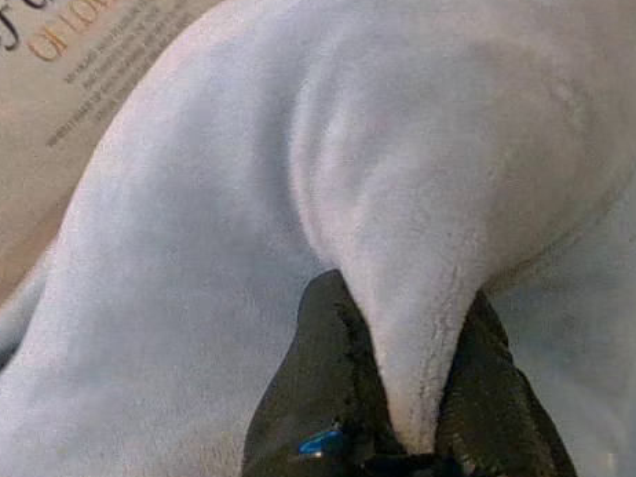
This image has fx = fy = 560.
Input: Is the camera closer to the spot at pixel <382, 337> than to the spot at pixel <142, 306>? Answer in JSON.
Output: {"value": true}
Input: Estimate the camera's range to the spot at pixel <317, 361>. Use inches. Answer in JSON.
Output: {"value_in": 2.6}
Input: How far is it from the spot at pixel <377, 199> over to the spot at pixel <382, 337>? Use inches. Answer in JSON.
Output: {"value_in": 0.8}
